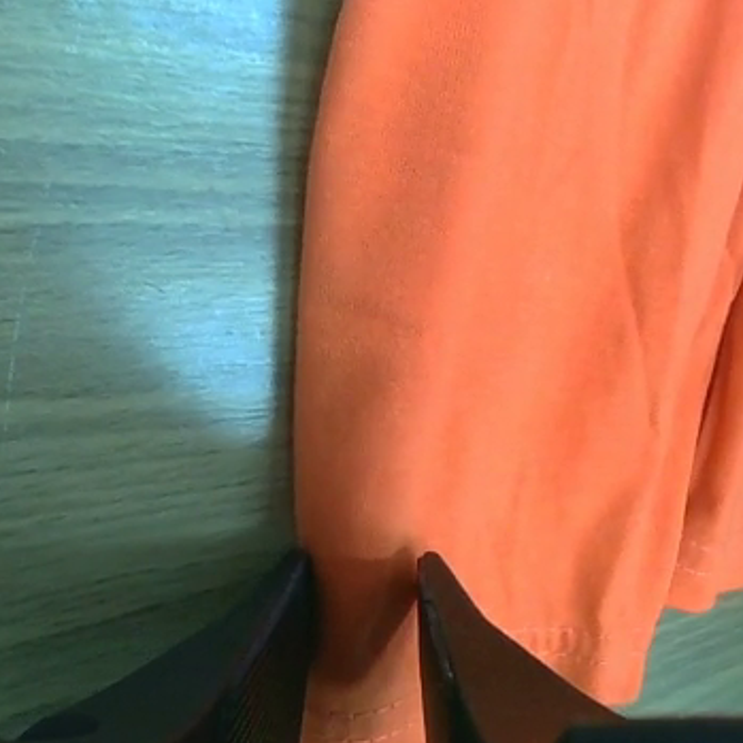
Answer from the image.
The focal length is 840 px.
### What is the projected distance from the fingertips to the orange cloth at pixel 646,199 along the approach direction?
0.065 meters

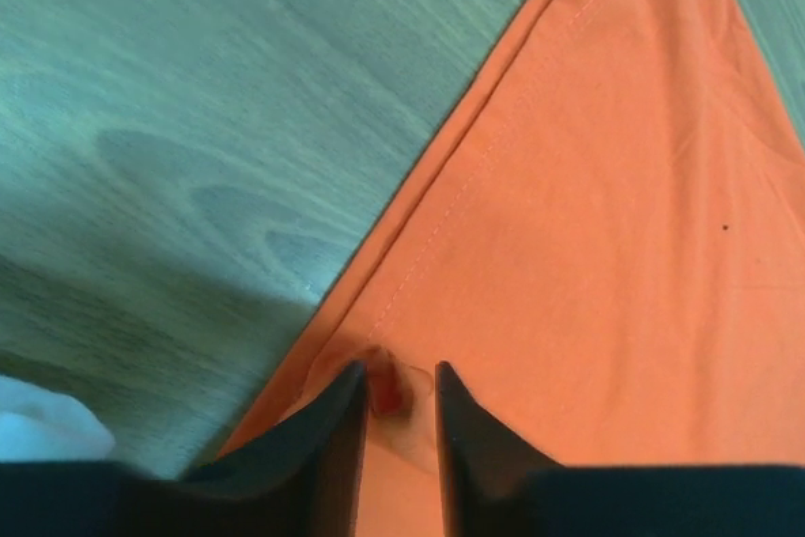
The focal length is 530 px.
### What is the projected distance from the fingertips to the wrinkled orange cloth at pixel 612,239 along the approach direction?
0.096 meters

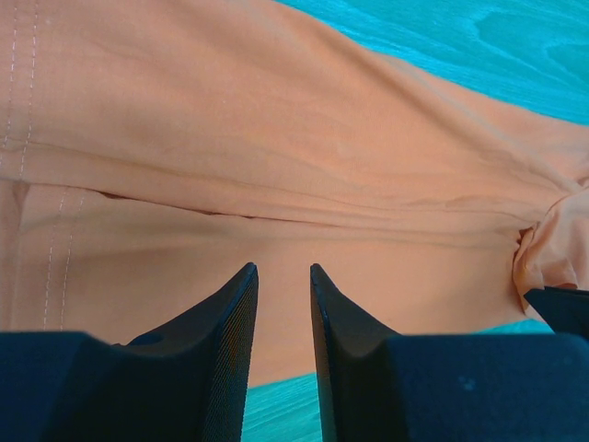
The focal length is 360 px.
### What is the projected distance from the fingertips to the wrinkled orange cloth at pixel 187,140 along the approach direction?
0.062 meters

